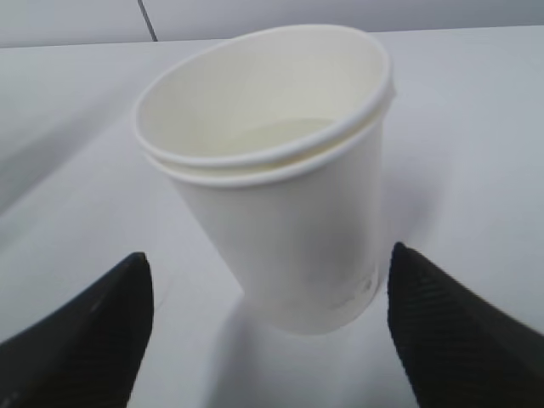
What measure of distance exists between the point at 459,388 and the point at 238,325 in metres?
0.101

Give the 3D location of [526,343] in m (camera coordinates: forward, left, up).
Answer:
(0.070, -0.042, -0.026)

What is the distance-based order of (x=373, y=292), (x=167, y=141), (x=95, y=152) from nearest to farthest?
(x=167, y=141) → (x=373, y=292) → (x=95, y=152)

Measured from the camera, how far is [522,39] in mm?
278

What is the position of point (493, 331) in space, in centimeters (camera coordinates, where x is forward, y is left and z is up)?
(7.3, -3.8, -2.5)

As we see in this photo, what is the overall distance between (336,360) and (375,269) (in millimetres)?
35

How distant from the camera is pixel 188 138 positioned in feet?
0.462

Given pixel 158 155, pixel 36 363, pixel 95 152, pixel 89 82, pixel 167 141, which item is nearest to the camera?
pixel 36 363

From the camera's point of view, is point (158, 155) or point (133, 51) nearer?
point (158, 155)

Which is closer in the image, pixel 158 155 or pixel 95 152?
pixel 158 155

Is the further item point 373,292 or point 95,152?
point 95,152

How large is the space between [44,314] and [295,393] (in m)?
0.127

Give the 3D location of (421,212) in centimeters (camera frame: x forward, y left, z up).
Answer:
(18.6, -6.5, -1.1)

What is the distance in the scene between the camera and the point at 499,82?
24.8cm

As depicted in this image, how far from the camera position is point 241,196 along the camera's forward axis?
3.98 inches

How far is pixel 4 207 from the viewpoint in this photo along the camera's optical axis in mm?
277

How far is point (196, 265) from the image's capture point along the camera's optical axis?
195 mm

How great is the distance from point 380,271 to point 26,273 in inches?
7.13

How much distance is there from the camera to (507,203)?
179 millimetres

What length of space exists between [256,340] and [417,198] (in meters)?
0.097

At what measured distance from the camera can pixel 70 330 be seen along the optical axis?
0.253 ft

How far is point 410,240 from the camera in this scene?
176 millimetres

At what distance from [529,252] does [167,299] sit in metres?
0.147
